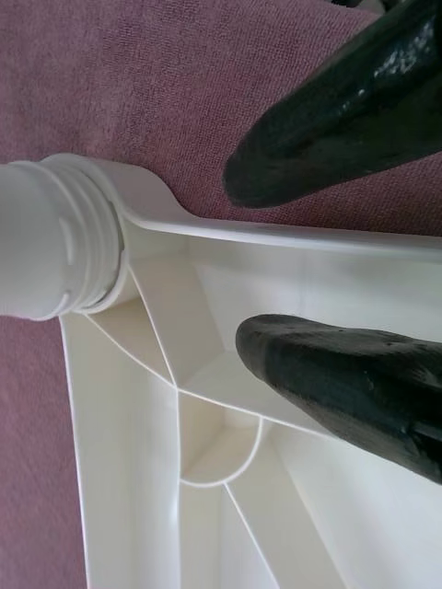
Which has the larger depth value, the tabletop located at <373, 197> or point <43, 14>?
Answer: point <43, 14>
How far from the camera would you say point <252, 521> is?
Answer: roughly 5.9 in
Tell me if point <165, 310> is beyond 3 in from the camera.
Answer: yes
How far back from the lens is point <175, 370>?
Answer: roughly 5.6 in
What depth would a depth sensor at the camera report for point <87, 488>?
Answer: roughly 7.0 in
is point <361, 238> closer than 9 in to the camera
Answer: yes
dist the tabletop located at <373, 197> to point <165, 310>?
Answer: roughly 3.2 in
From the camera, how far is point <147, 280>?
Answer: roughly 5.3 in
